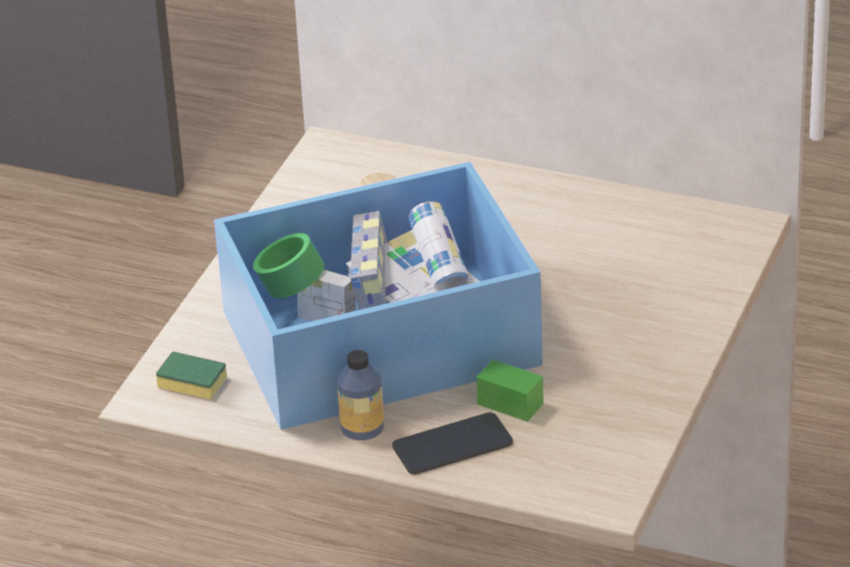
The distance separating the box at pixel (368, 260) and the bottle at pixel (360, 398) is roughly 0.8 feet.
The bottle at pixel (360, 398) appears at a camera distance of 14.1 feet.
The distance from the phone at pixel (452, 443) to pixel (451, 364) is 0.5 feet.
Looking through the camera, pixel (690, 353) is about 14.6 feet away.
The camera is separated from pixel (451, 364) by 14.4 feet.
